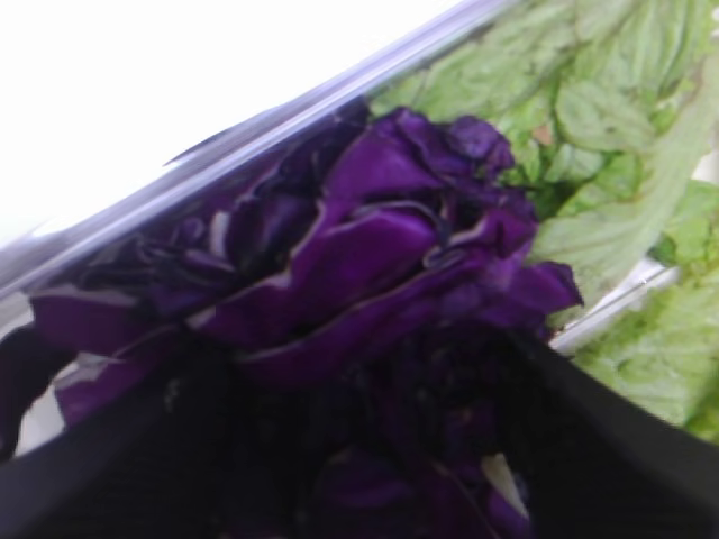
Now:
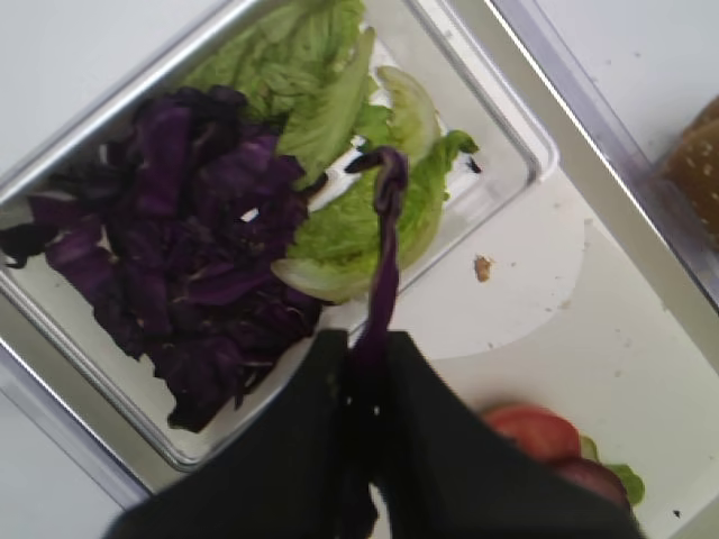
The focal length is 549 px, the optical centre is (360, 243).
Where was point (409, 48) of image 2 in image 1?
out of view
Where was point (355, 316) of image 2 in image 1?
hidden
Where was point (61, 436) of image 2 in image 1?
out of view
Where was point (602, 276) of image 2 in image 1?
out of view
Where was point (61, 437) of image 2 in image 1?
out of view
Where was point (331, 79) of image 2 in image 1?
[660, 126]
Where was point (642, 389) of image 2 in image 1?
out of view
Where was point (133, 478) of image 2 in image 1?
out of view
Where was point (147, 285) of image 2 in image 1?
[246, 482]
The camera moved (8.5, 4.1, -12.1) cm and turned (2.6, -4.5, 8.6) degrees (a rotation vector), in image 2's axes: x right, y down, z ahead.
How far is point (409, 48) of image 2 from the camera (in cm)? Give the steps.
Match in image 1: out of view, so can't triangulate
Depth ≈ 25.1 cm
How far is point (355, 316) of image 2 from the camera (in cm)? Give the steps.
Match in image 1: hidden, so can't triangulate
Depth ≈ 26.4 cm
